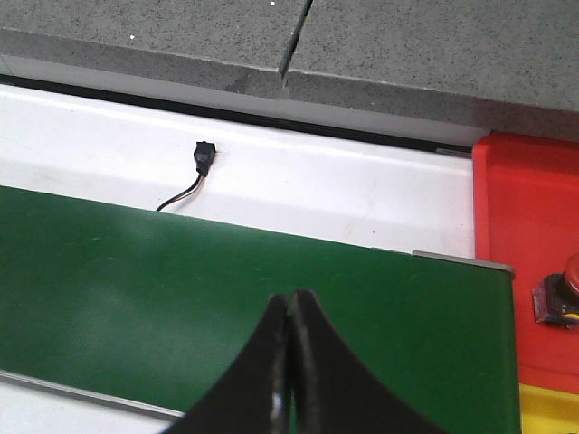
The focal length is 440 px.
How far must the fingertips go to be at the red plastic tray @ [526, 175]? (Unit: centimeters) About 44.8 centimetres.
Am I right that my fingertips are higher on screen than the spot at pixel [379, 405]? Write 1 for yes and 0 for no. 1.
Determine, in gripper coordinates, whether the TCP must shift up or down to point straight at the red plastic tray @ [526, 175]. Down.
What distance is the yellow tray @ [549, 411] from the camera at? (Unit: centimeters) About 34.8 centimetres.
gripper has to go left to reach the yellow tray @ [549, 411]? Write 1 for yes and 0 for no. 0
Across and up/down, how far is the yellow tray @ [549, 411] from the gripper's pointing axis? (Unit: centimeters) 20.0 centimetres right and 20.0 centimetres down.
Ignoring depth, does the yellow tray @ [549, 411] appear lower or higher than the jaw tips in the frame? Lower.
